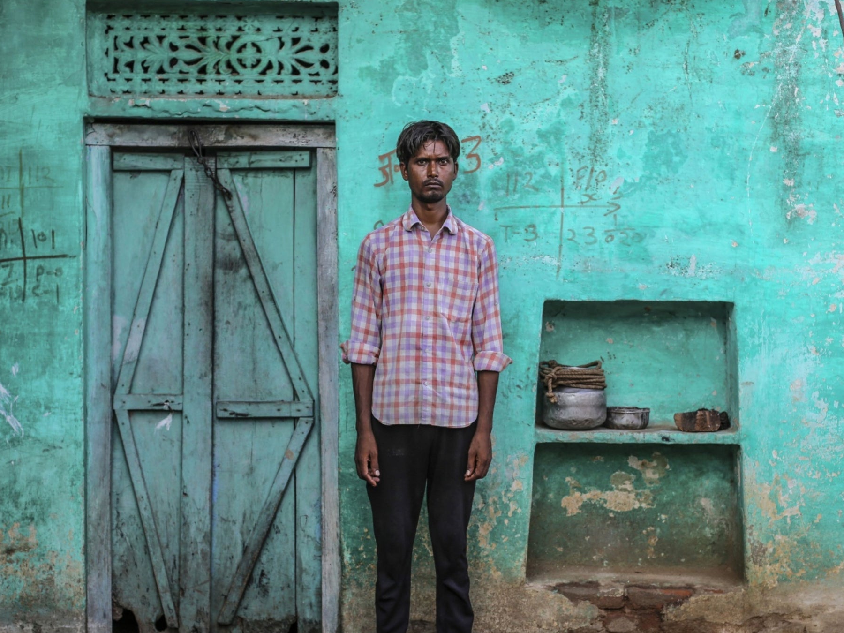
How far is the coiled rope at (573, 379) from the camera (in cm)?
423.4
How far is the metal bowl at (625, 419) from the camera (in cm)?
426.6
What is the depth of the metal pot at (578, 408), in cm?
419.5
